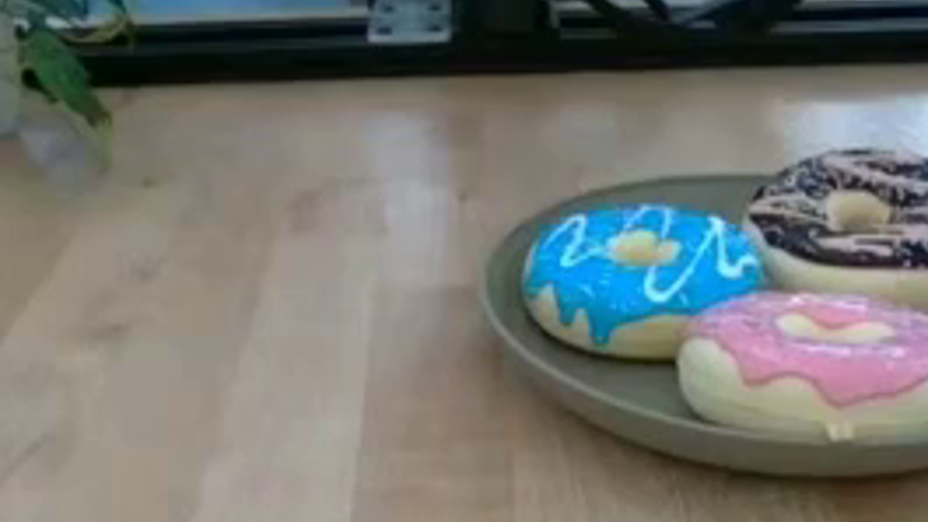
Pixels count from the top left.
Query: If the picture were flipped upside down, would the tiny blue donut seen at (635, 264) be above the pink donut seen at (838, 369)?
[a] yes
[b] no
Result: [b] no
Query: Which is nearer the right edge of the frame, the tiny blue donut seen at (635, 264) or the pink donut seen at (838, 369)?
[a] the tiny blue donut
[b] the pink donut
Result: [b] the pink donut
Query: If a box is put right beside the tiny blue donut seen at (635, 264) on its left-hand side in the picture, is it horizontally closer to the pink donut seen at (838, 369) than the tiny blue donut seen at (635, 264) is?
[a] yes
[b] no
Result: [b] no
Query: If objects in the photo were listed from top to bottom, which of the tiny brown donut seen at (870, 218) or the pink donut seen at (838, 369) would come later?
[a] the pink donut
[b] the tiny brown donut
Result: [a] the pink donut
